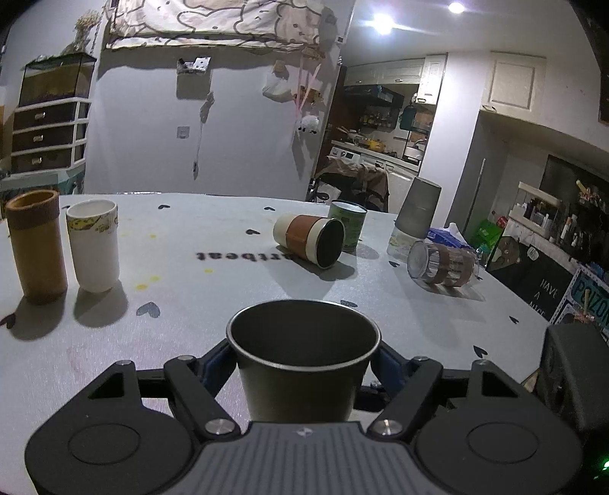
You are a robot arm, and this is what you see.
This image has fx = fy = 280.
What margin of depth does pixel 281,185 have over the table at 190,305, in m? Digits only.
1.041
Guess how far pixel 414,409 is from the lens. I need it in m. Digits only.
0.067
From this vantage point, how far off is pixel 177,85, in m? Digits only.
0.916
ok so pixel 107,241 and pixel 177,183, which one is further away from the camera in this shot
pixel 177,183
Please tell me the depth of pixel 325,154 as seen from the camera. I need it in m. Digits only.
3.243
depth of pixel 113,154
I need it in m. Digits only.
0.962
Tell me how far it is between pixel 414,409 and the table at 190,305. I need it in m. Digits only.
0.288
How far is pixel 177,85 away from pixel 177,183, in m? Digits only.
0.459
